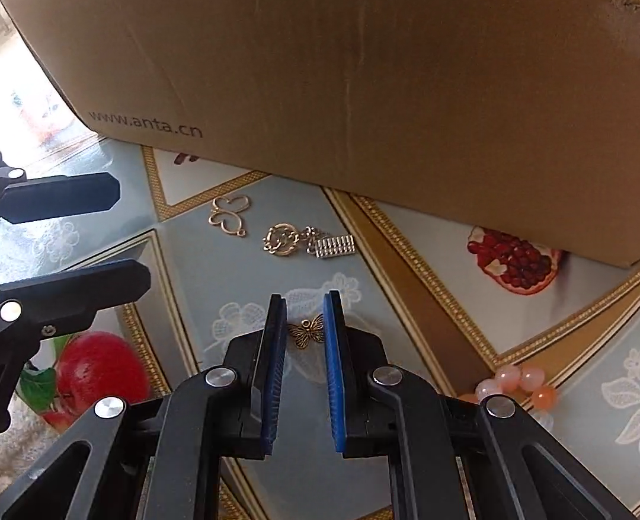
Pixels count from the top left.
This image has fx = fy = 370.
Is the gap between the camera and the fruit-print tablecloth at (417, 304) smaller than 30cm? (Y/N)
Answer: Y
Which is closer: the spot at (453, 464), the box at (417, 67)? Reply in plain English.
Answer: The spot at (453, 464).
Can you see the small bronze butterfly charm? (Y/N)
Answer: Y
